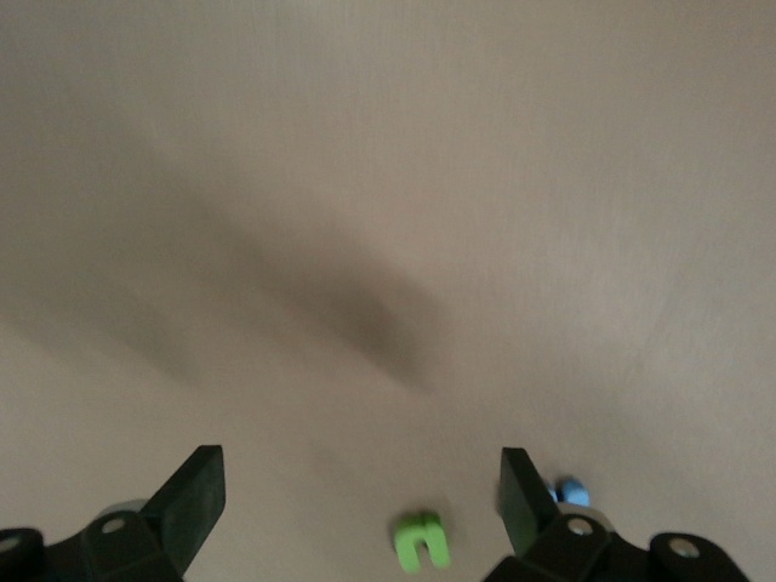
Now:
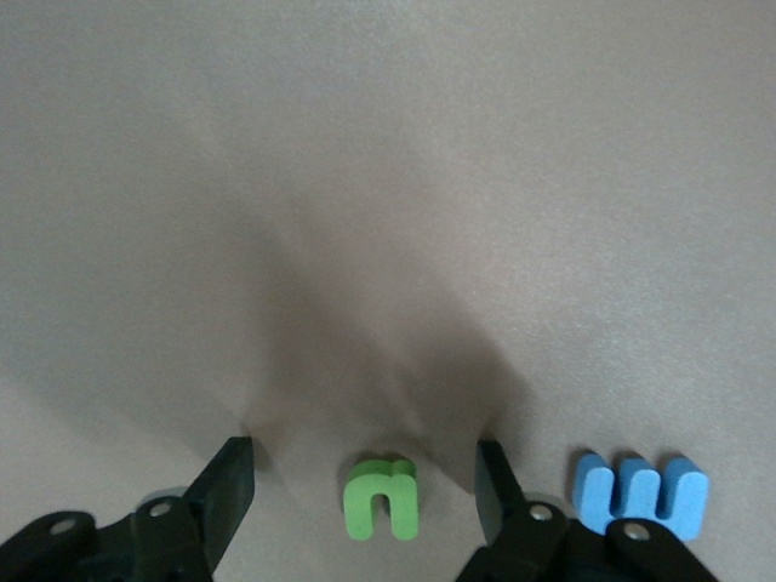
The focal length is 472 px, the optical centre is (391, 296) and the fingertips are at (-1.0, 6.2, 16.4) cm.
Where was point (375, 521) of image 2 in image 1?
[420, 558]
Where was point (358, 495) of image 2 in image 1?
[404, 542]
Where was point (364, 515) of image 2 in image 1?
[411, 555]
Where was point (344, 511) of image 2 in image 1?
[397, 554]
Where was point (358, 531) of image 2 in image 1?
[409, 567]
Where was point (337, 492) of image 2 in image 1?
[390, 542]
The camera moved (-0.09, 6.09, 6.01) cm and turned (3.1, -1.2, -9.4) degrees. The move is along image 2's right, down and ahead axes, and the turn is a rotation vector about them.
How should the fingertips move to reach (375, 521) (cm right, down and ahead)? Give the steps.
Match in image 1: (420, 558)
Lens distortion: small
With the camera's turn undone = (420, 558) rotated by (-3.1, 1.2, 9.4) degrees = (384, 595)
Shift in y = 595 - 521 = 74 px
Pixels from centre = 595 - 296 = 299 px
Depth = (focal length × move down - pixels from centre × move ahead) / shift = (472 × 6.09 - 299 × 6.01) / 74 = (2874.48 - 1796.99) / 74 = 1077.49 / 74 = 14.6 cm
Right of the camera = (x - centre x) × depth / focal length = (375 - 391) × 14.6 / 472 = -0.5 cm
Down from the camera = (y - centre y) × depth / focal length = (521 - 296) × 14.6 / 472 = 7.0 cm
From the fingertips = (right, down, depth) - fingertips = (-0.5, 7.0, 14.6) - (-1.0, 6.2, 16.4) = (0.5, 0.8, -1.8) cm
Would the fingertips close on that exact spot? yes
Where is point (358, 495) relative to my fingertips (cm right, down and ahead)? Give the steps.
Match in image 1: (404, 542)
Lens distortion: small
With the camera's turn undone = (404, 542) rotated by (-3.1, 1.2, 9.4) degrees = (371, 575)
Shift in y = 575 - 495 = 80 px
Pixels from centre = 575 - 296 = 279 px
Depth = (focal length × move down - pixels from centre × move ahead) / shift = (472 × 6.09 - 279 × 6.01) / 80 = (2874.48 - 1676.79) / 80 = 1197.69 / 80 = 15.0 cm
Right of the camera = (x - centre x) × depth / focal length = (358 - 391) × 15.0 / 472 = -1.0 cm
Down from the camera = (y - centre y) × depth / focal length = (495 - 296) × 15.0 / 472 = 6.3 cm
From the fingertips = (right, down, depth) - fingertips = (-1.0, 6.3, 15.0) - (-1.0, 6.2, 16.4) = (0.0, 0.1, -1.4) cm
Would the fingertips close on that exact spot? yes
